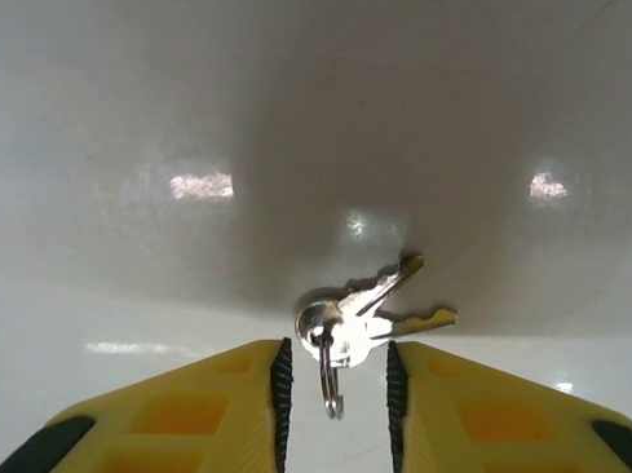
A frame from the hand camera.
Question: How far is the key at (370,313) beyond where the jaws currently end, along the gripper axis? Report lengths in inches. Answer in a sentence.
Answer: The along-axis distance from the fingertips to the key at (370,313) works out to 0.3 in.

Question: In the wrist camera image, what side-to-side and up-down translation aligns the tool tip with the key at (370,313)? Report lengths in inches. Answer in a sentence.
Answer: Aligning the claw with the key at (370,313) in the tool frame takes 0.2 in to the right and 0.2 in up.

